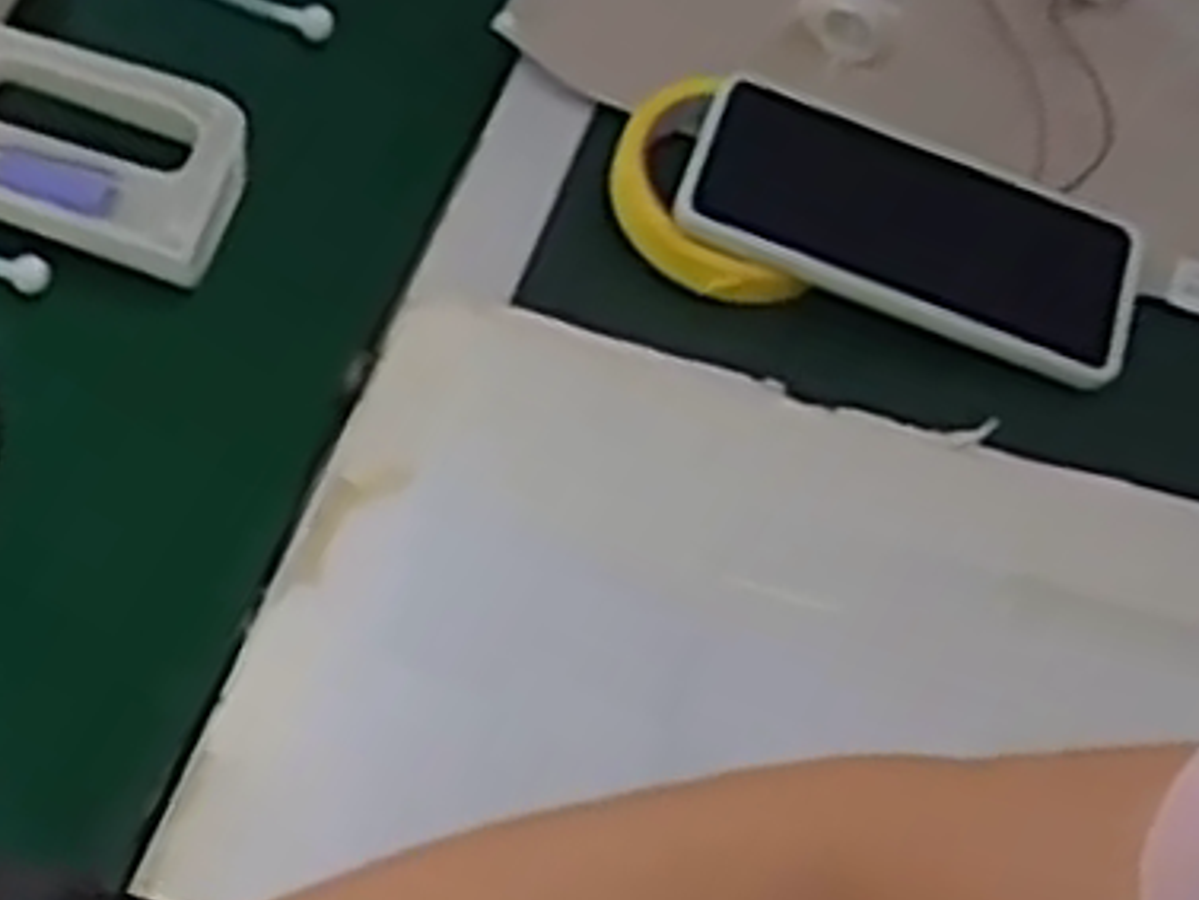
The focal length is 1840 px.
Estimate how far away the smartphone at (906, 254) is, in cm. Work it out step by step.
Edges: (691, 148), (1132, 318)
Actual span parallel to the image plane ≈ 17.2 cm
Span in pixels = √((1132 - 691)² + (318 - 148)²) = 473 px
Depth = focal length × actual span / span in pixels = 1840 × 17.2 / 473 = 66.9 cm
